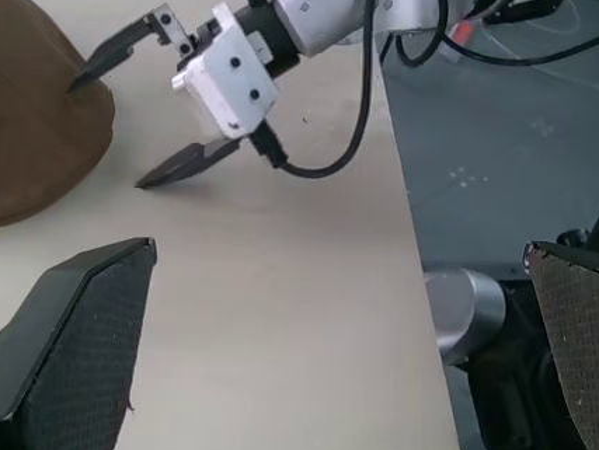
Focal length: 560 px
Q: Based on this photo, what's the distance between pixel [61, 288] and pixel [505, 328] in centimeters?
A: 52.6 centimeters.
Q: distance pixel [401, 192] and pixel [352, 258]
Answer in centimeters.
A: 8.2 centimeters.
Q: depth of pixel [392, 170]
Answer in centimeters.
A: 44.7 centimeters.
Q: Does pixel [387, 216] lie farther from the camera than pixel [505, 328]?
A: No.
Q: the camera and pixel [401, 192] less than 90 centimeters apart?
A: Yes.
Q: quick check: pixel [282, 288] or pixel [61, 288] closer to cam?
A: Pixel [61, 288].
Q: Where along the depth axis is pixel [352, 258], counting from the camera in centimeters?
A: 38.6 centimeters.
